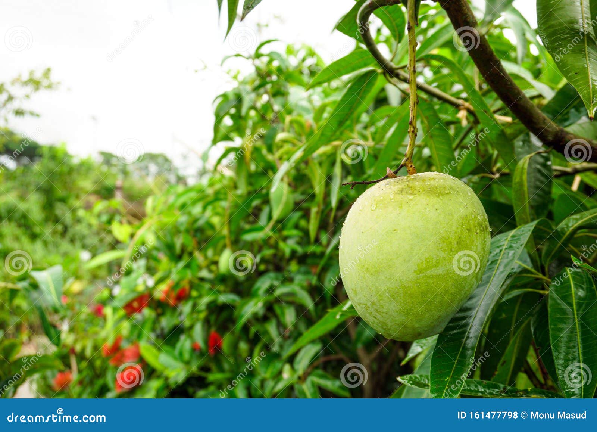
The span of the twig located at (374,181) from edge to edge is 0.2 centimetres.
The range from the camera to the green leaf located at (474,315) is 37.2 centimetres.
The actual length of the twig located at (374,181) is close to 4.3 centimetres.
Measured across, the green mango located at (413,253) comes to 8.7 centimetres.
